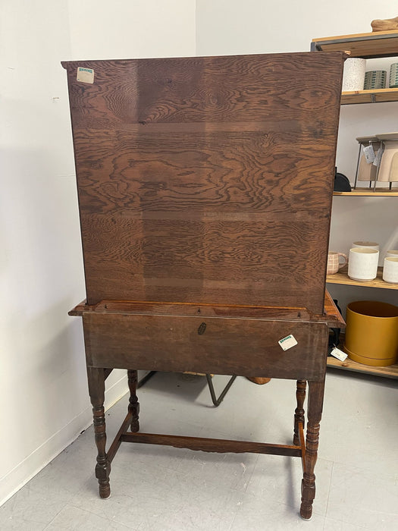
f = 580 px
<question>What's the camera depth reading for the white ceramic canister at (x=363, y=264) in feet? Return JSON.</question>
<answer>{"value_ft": 7.9}</answer>
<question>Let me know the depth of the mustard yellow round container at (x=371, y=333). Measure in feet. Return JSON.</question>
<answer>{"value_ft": 8.1}</answer>
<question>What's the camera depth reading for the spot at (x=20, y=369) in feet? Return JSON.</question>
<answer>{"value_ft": 6.1}</answer>
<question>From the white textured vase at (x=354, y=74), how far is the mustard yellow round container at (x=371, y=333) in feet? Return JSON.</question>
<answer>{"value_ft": 3.5}</answer>
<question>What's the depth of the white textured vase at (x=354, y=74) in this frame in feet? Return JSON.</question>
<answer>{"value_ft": 7.4}</answer>
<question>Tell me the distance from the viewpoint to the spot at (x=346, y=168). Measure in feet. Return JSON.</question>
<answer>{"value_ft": 8.6}</answer>
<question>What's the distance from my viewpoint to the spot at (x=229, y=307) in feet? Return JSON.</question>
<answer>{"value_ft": 5.4}</answer>
